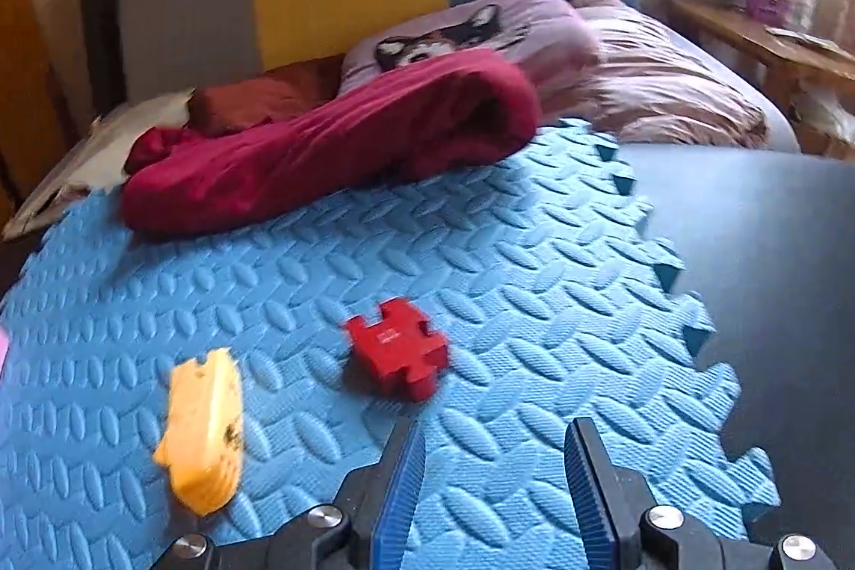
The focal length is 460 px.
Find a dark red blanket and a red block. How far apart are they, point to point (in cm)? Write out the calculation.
Dark red blanket: pixel (468, 107), depth ≈ 25.9 cm
Red block: pixel (401, 353), depth ≈ 18.5 cm
Gap in the image plane ≈ 14.1 cm
Depth gap = 25.9 - 18.5 = 7.4 cm
Distance = sqrt(gap in the image plane^2 + depth gap^2) = sqrt(14.1^2 + 7.4^2) = 15.9 cm
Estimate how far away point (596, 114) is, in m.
0.450
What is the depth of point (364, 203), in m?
0.289
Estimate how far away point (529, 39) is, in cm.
48.8
